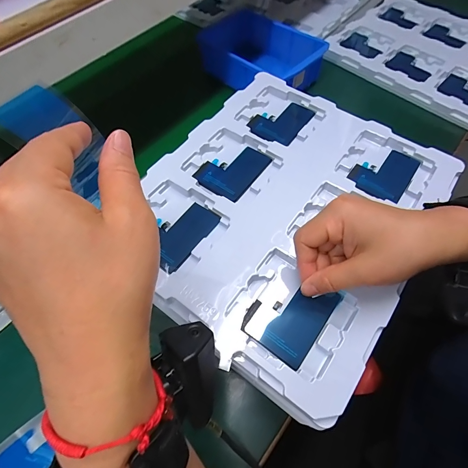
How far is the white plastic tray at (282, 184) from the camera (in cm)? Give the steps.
Edge pixels: (345, 111), (218, 366)
Real size ≈ 30.1 cm
Apparent size = √((345 − 218)² + (366 − 111)²) = 285 px
Focal length ≈ 300 px
Depth = focal length × real size ÷ apparent size = 300 × 30.1 ÷ 285 = 31.7 cm
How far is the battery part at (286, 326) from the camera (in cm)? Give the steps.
Edge pixels: (338, 293), (291, 368)
Real size ≈ 7.7 cm
Apparent size = √((338 − 291)² + (368 − 293)²) = 89 px
Depth = focal length × real size ÷ apparent size = 300 × 7.7 ÷ 89 = 26.0 cm
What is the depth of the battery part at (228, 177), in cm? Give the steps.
Edge pixels: (250, 147), (211, 192)
Real size ≈ 6.8 cm
Apparent size = √((250 − 211)² + (192 − 147)²) = 60 px
Depth = focal length × real size ÷ apparent size = 300 × 6.8 ÷ 60 = 34.0 cm
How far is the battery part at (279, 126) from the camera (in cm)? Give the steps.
Edge pixels: (247, 125), (314, 113)
Real size ≈ 8.7 cm
Apparent size = √((314 − 247)² + (125 − 113)²) = 68 px
Depth = focal length × real size ÷ apparent size = 300 × 8.7 ÷ 68 = 38.4 cm
